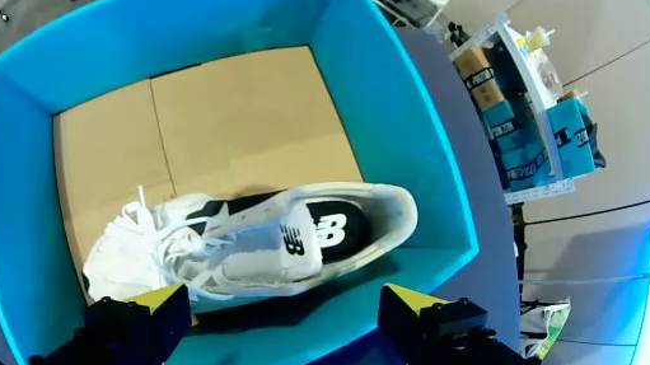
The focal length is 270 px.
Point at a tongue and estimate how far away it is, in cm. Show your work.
Position in the image: (277, 249)
Edges: (227, 277), (315, 234)
Size in the image = √((315 − 227)² + (277 − 234)²) = 98 px
Physical size ≈ 6.7 cm
Depth = focal length × physical size / size in the image = 270 × 6.7 / 98 = 18.5 cm
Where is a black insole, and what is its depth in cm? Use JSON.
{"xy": [342, 227], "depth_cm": 25.1}
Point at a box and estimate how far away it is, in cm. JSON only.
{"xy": [154, 29], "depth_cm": 20.2}
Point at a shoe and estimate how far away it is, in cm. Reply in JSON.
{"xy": [247, 249], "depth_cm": 17.9}
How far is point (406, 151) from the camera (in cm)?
23.4
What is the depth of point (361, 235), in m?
0.254
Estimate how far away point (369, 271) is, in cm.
24.4
